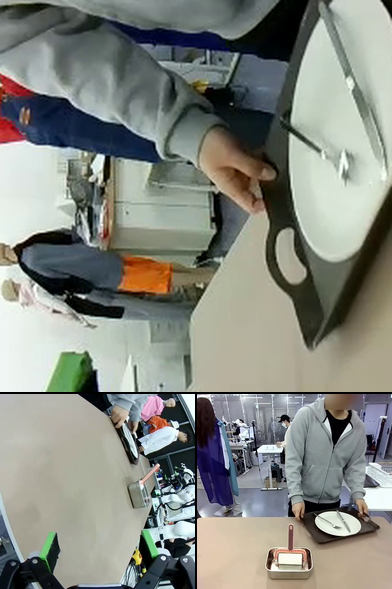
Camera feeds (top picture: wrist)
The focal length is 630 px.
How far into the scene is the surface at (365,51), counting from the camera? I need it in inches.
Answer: 20.1 inches
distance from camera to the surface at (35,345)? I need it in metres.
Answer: 5.006 metres
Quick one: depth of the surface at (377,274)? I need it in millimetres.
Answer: 546 millimetres
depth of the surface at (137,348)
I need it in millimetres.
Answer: 5171 millimetres
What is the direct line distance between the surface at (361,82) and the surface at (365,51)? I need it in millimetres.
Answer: 28 millimetres
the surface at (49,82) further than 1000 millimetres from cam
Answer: no
